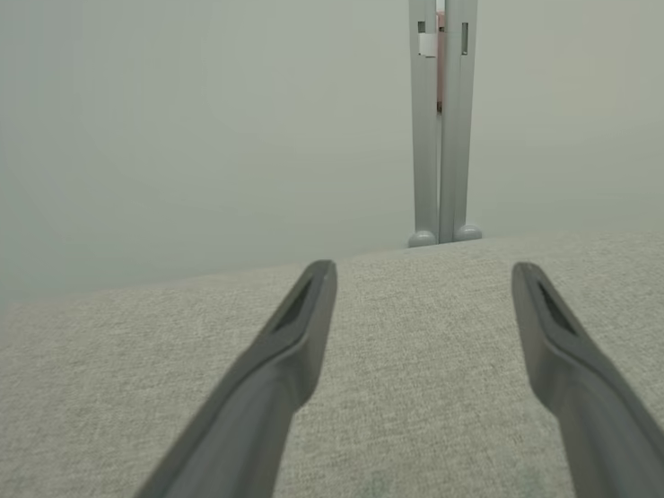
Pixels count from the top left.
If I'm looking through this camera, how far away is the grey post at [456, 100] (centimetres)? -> 52.9 centimeters
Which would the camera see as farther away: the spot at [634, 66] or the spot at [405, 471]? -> The spot at [634, 66]
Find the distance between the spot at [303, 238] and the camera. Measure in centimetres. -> 59.9 centimeters
